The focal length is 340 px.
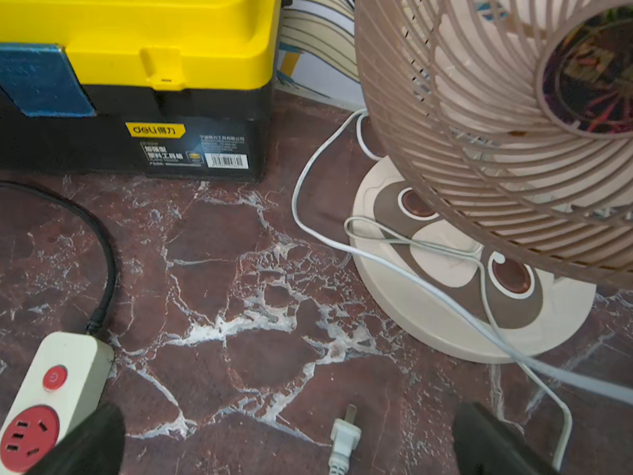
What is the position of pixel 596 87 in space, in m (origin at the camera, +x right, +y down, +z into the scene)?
(0.105, -0.053, 0.137)

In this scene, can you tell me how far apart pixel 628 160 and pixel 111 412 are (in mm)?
208

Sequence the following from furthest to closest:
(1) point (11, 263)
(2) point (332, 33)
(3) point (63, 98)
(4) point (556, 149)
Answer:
1. (2) point (332, 33)
2. (1) point (11, 263)
3. (3) point (63, 98)
4. (4) point (556, 149)

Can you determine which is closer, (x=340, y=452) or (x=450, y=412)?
(x=340, y=452)

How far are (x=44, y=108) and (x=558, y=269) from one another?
0.385 meters

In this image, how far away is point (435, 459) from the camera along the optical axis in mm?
264

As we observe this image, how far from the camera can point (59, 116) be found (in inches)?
10.51

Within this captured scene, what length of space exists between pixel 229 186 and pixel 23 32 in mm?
204

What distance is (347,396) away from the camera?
27.9 cm

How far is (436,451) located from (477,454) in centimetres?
20.6

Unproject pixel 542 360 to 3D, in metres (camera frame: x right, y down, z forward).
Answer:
(0.186, 0.094, 0.304)

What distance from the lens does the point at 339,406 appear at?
0.903 feet

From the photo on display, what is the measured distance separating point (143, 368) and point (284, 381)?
11.7cm

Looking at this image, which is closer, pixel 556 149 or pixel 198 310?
pixel 556 149

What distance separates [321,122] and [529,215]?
0.279 meters

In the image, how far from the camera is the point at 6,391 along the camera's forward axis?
0.850ft

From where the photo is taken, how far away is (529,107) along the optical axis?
0.516 ft

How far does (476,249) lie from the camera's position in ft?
1.024

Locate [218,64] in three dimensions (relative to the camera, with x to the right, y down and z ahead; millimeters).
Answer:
(-71, -115, 237)

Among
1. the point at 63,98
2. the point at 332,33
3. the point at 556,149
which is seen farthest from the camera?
the point at 332,33

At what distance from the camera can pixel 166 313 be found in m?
0.300

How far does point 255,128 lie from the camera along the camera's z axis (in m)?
0.303

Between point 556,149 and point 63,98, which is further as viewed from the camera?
point 63,98
